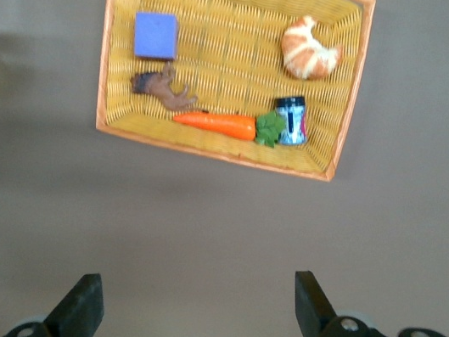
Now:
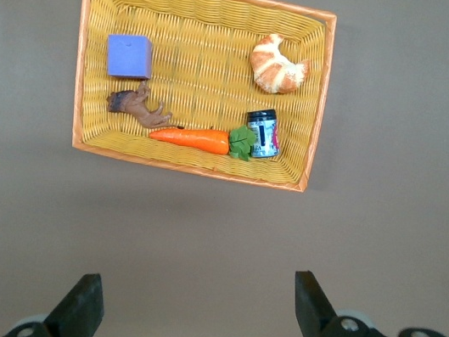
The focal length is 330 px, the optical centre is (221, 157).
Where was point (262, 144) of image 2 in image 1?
[290, 131]
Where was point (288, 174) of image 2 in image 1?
[314, 162]
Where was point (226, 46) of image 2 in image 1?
[255, 27]
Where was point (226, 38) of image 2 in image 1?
[256, 19]
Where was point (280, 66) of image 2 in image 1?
[313, 51]
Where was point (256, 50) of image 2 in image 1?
[289, 33]
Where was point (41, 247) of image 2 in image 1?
[60, 228]
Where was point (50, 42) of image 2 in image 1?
[71, 18]
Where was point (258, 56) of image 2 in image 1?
[290, 40]
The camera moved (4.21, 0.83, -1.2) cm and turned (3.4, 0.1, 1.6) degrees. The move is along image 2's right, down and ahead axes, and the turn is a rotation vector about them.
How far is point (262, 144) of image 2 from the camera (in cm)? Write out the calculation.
In image 1: (290, 131)
Lens distortion: small
With the camera's turn undone = (290, 131) rotated by (-3.4, -0.1, -1.6) degrees = (289, 149)
Parallax in x = 289 − 262 = 27 px
Pixels from centre = 289 − 221 = 68 px
Depth = (focal length × move right − pixels from centre × move ahead) ÷ parallax = (330 × 4.21 − 68 × (-1.2)) ÷ 27 = (1389.3 − (-81.6)) ÷ 27 = 1470.9 ÷ 27 = 54.5 cm
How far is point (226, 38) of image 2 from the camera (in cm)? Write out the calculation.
In image 1: (256, 19)
Lens distortion: small
With the camera's turn undone = (256, 19) rotated by (-3.4, -0.1, -1.6) degrees = (251, 41)
Parallax in x = 251 − 226 = 25 px
Pixels from centre = 251 − 221 = 30 px
Depth = (focal length × move right − pixels from centre × move ahead) ÷ parallax = (330 × 4.21 − 30 × (-1.2)) ÷ 25 = (1389.3 − (-36)) ÷ 25 = 1425.3 ÷ 25 = 57.0 cm
